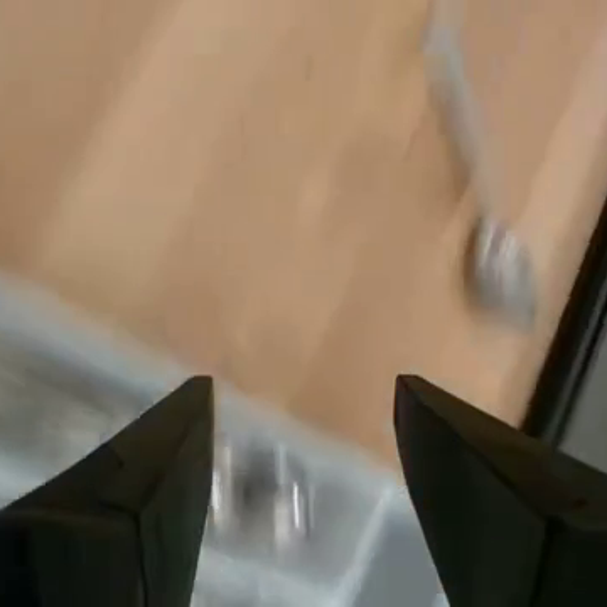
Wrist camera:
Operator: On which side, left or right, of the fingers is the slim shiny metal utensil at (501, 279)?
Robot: I'm going with right.
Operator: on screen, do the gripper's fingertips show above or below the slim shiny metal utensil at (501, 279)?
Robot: In the photo, the gripper's fingertips are below the slim shiny metal utensil at (501, 279).
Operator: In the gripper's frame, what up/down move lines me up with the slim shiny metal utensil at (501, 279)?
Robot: Go 1.6 in down.
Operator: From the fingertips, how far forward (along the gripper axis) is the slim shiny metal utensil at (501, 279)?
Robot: Approximately 8.0 in.
